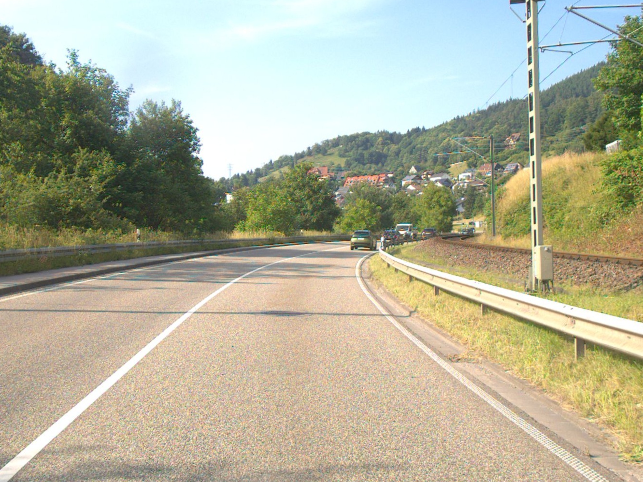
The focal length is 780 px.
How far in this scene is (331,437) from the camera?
6.02 meters

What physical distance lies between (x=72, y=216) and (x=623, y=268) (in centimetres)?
2707

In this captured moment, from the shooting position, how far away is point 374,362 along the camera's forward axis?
964 cm

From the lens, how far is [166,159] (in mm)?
48743

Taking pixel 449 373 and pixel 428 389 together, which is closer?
pixel 428 389

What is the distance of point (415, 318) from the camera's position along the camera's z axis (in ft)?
48.4

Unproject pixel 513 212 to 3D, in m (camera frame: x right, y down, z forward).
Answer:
(15.09, -2.12, 62.40)

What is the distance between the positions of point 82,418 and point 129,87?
43546 mm

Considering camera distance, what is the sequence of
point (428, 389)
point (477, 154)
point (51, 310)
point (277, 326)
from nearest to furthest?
point (428, 389) → point (277, 326) → point (51, 310) → point (477, 154)

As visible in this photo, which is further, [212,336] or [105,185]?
[105,185]

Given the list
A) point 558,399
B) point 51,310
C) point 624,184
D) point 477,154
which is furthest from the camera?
point 477,154

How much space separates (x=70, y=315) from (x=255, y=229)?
60452mm

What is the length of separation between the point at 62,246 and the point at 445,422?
70.9 ft

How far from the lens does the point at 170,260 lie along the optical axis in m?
33.7

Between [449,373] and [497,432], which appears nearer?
[497,432]

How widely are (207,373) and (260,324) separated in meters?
4.41

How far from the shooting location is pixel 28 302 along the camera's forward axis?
15291 mm

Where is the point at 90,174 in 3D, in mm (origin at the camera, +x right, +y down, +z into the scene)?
(-12304, -3371, 40946)

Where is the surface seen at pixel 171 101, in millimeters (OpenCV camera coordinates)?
(-9817, -8700, 50439)

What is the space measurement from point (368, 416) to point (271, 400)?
1.10 m

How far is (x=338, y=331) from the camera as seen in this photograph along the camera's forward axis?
1240cm

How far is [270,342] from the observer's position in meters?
10.9

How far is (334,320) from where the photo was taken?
13.9 m
